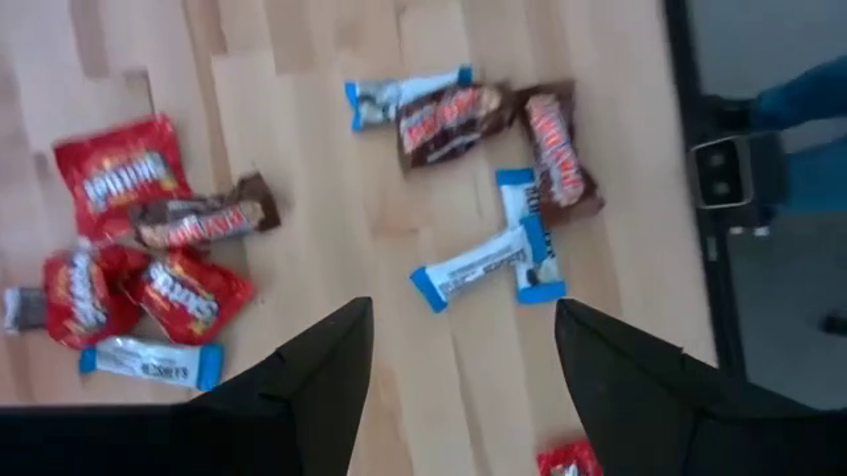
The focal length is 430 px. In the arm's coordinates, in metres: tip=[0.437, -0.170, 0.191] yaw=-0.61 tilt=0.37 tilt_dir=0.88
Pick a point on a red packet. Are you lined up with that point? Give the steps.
Red packet: pixel (119, 164)
Where the gripper would land: (436, 277)
Gap right in the image ≈ -0.213 m
Gap up in the image ≈ 0.077 m
Image right, in the arm's axes = (cos(yaw), sin(yaw)) = (cos(-0.61), sin(-0.61)) = (0.820, -0.573)
Image up, in the arm's axes = (-sin(yaw), cos(yaw)) = (0.573, 0.820)
Move = gap right × image right + gap up × image up = -0.213 × (0.820, -0.573) + 0.077 × (0.573, 0.820) = (-0.131, 0.185) m
Target = tip + move = (0.437, -0.170) + (-0.131, 0.185) = (0.306, 0.015) m
Distance to move = √((-0.131)² + 0.185²) = 0.227 m
Lined up (within 0.02 m)? 0.227 ≥ 0.02, so no
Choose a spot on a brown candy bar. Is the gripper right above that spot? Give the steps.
Brown candy bar: pixel (178, 224)
Where the gripper would land: (436, 277)
Gap right in the image ≈ -0.168 m
Gap up in the image ≈ 0.036 m
Image right, in the arm's axes = (cos(yaw), sin(yaw)) = (cos(-0.61), sin(-0.61)) = (0.820, -0.573)
Image up, in the arm's axes = (-sin(yaw), cos(yaw)) = (0.573, 0.820)
Move = gap right × image right + gap up × image up = -0.168 × (0.820, -0.573) + 0.036 × (0.573, 0.820) = (-0.117, 0.126) m
Target = tip + move = (0.437, -0.170) + (-0.117, 0.126) = (0.320, -0.044) m
Distance to move = √((-0.117)² + 0.126²) = 0.172 m
Lined up (within 0.02 m)? 0.172 ≥ 0.02, so no
